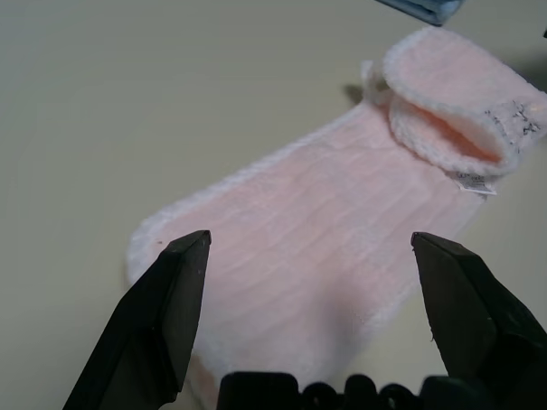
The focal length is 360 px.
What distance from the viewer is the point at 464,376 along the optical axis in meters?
0.084

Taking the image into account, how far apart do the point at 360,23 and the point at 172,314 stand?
407mm

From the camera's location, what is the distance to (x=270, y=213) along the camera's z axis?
0.212 m

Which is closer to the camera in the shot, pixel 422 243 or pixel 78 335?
pixel 422 243

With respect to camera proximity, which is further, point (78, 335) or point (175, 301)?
point (78, 335)

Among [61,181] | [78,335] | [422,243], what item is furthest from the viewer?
[61,181]

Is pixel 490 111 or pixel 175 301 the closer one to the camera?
pixel 175 301

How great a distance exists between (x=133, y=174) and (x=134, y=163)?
10 mm

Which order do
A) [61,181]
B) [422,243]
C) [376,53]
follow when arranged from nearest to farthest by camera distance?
[422,243]
[61,181]
[376,53]

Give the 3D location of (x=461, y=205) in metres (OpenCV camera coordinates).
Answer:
(0.128, 0.000, 0.240)

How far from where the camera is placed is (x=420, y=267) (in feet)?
0.376

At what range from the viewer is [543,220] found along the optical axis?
0.243 m

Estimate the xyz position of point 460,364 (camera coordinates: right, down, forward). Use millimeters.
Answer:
(46, 39, 86)

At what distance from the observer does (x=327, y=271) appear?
0.635 ft

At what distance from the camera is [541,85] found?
0.370 metres

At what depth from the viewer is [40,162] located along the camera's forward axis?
0.212m

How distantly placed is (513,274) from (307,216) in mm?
129

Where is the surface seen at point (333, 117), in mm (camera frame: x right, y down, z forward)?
(47, -68, 279)

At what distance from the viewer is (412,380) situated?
0.164 m

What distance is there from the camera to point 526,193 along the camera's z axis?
0.846 ft

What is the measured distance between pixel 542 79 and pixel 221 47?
0.342 meters

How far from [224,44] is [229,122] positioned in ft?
0.363

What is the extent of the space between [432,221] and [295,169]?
0.094m
